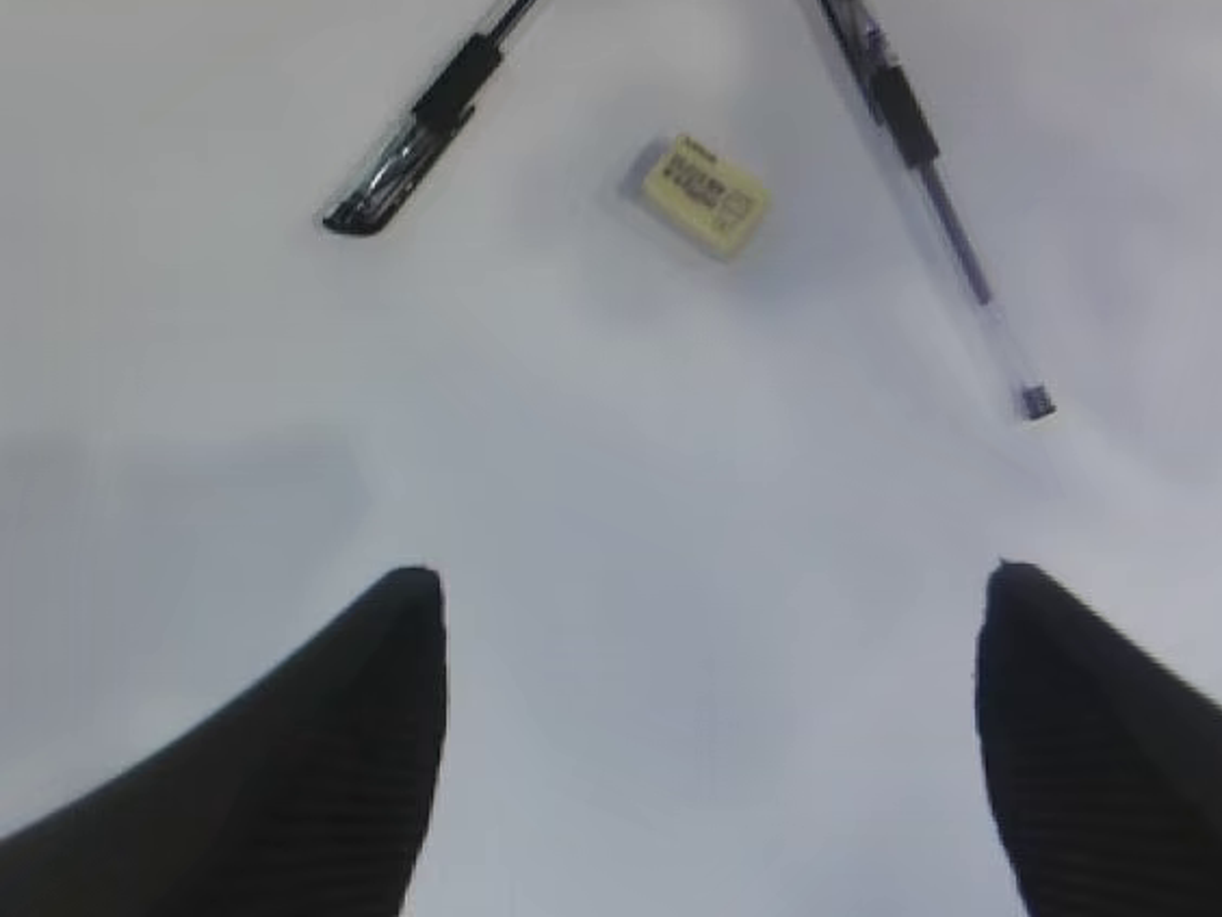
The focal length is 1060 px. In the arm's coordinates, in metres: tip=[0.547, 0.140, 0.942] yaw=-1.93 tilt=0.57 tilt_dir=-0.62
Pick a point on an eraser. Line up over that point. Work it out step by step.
Eraser: pixel (700, 196)
Going straight down, the gripper lands at: (599, 593)
Offset right in the image ~ 0.023 m
Offset up in the image ~ 0.108 m
Image right, in the arm's axes = (cos(yaw), sin(yaw)) = (cos(-1.93), sin(-1.93)) = (-0.352, -0.936)
Image up, in the arm's axes = (-sin(yaw), cos(yaw)) = (0.936, -0.352)
Move = offset right * image right + offset up * image up = 0.023 * (-0.352, -0.936) + 0.108 * (0.936, -0.352) = (0.093, -0.060) m
New position = tip + move = (0.547, 0.140) + (0.093, -0.060) = (0.640, 0.080) m
Distance to move = sqrt(0.093**2 + (-0.060)**2) = 0.111 m
Lined up before the move (within 0.02 m)? 0.111 >= 0.02, so no
